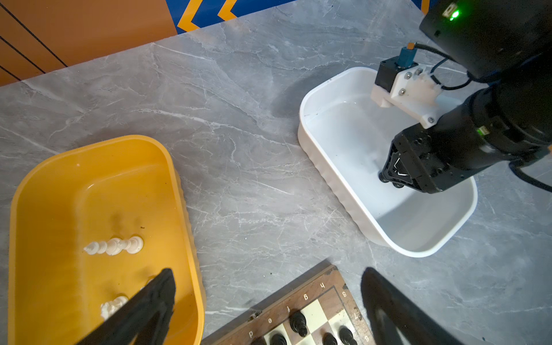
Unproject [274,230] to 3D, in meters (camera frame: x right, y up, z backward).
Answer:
(0.008, -0.084, -0.281)

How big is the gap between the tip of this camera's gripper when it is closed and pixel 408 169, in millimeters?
190

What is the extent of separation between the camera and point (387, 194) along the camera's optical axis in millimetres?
310

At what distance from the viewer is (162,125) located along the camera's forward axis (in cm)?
31.6

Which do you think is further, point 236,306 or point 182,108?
point 182,108

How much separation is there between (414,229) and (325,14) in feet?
1.43

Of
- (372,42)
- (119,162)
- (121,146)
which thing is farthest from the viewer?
(372,42)

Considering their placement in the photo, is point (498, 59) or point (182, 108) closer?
point (498, 59)

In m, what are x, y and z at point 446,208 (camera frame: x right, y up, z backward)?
(0.250, -0.052, -0.272)

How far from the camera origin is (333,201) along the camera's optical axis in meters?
0.30

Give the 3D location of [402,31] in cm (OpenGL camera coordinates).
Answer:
(29.7, 28.4, -43.0)

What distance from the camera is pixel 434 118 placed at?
0.20 metres

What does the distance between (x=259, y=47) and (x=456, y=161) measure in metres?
0.35

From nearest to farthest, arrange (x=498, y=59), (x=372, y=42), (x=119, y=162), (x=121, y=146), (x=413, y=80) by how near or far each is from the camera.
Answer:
(x=498, y=59) → (x=413, y=80) → (x=121, y=146) → (x=119, y=162) → (x=372, y=42)

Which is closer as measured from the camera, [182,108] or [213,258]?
[213,258]

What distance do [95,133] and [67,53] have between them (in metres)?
0.16

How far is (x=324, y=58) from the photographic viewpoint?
38.7cm

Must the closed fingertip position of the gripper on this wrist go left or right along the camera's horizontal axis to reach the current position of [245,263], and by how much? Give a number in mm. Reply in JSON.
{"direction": "left", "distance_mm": 32}

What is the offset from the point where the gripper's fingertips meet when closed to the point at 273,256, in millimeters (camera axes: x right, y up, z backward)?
(7, -64, -177)

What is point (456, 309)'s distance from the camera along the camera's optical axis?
0.889 feet

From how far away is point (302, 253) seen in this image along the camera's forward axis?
0.28m

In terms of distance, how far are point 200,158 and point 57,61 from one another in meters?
0.31

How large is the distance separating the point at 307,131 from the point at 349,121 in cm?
13.0

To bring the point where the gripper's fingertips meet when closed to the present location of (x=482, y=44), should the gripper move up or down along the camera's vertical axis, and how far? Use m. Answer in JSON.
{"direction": "up", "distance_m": 0.125}

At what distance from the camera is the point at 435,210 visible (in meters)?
0.29

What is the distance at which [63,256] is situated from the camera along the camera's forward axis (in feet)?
0.77

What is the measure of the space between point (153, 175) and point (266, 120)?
7.59 inches
